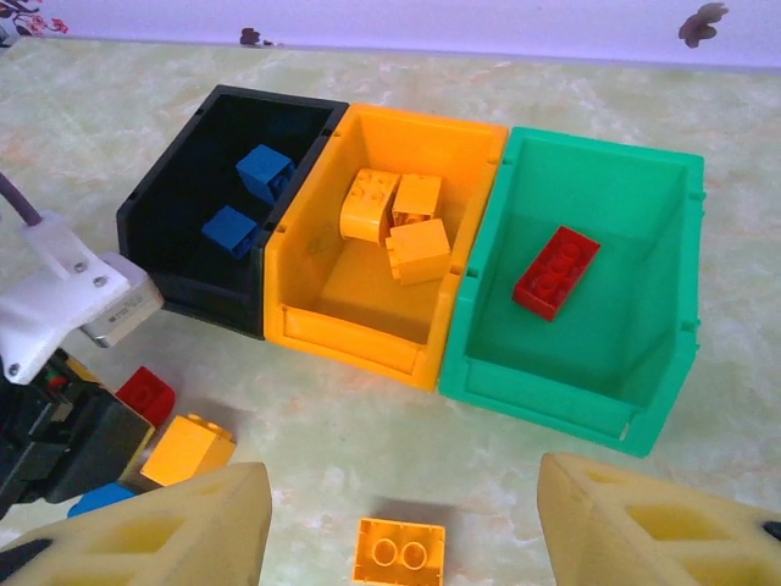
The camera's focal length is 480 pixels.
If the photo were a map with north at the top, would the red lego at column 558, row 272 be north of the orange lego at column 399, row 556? yes
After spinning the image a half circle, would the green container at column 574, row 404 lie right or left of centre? left
